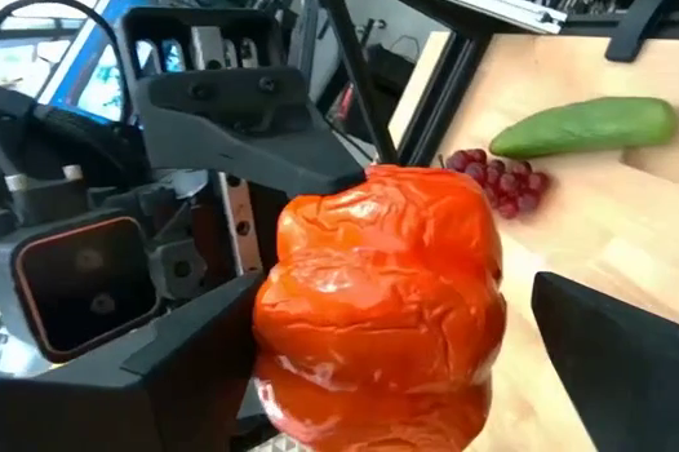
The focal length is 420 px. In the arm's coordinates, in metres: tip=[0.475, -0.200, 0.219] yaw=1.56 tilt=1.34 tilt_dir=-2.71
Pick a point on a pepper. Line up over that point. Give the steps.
Pepper: at (384, 311)
Spot straight below the gripper: (399, 296)
Offset right in the picture ≈ 0.017 m, ignoring height (the point only appears left of the landing spot because of the viewpoint)
Offset up in the picture ≈ -0.017 m
Picture right, in the arm's axes = (cos(yaw), sin(yaw)) = (cos(1.56), sin(1.56)) = (0.011, 1.000)
Picture up, in the arm's axes = (-sin(yaw), cos(yaw)) = (-1.000, 0.011)
Move = offset right × picture right + offset up × picture up = 0.017 × (0.011, 1.000) + (-0.017) × (-1.000, 0.011) = (0.017, 0.017) m
New position = tip + move = (0.475, -0.200) + (0.017, 0.017) = (0.492, -0.183) m
Length of the move = √(0.017² + 0.017²) = 0.024 m
Lined up already (within 0.02 m)? 0.024 ≥ 0.02, so no
